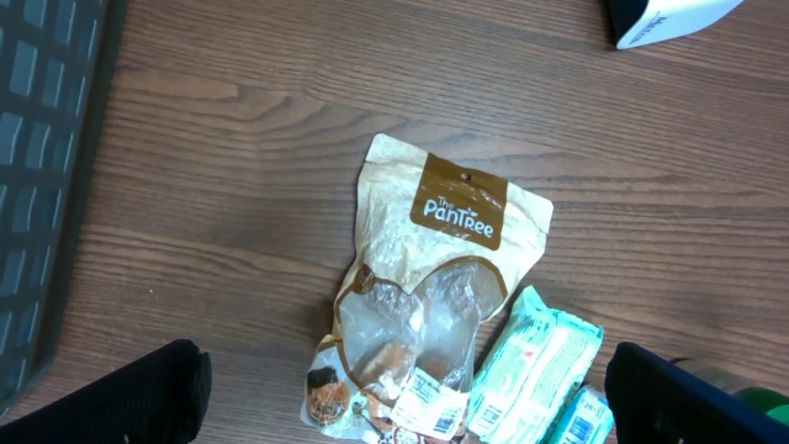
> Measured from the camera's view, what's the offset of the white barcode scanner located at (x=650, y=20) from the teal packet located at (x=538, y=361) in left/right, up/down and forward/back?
7.7 cm right, 25.2 cm up, 1.5 cm back
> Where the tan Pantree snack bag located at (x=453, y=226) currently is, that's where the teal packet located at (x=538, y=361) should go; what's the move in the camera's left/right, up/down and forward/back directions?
6.7 cm left, 10.3 cm up, 1.7 cm back
